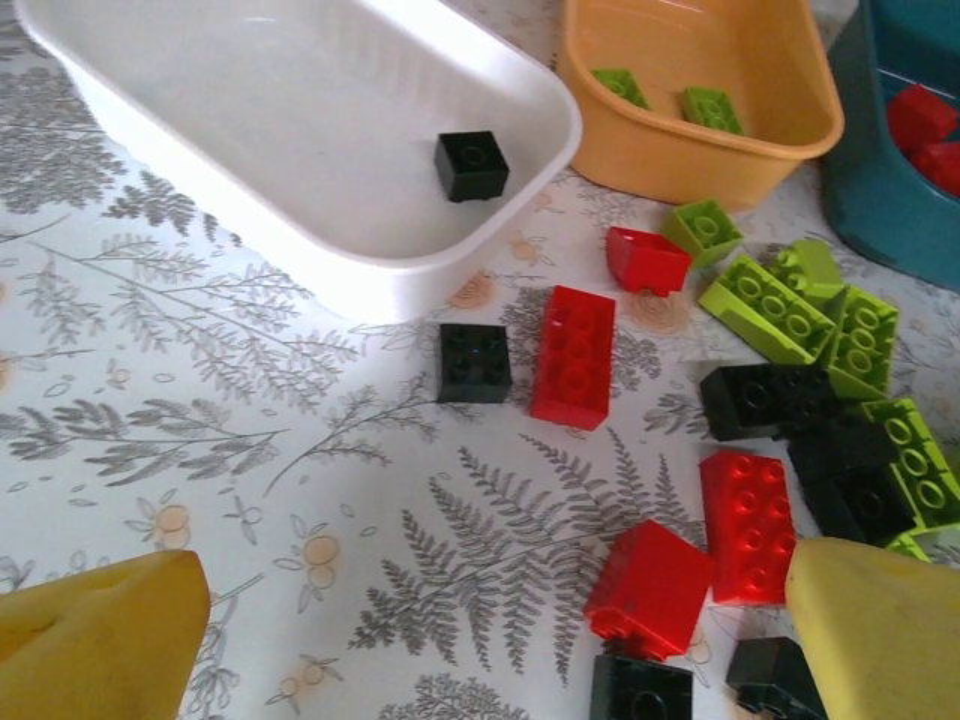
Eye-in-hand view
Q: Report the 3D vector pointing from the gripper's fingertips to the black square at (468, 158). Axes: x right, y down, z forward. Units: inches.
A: (-0.4, -5.6, 8.7)
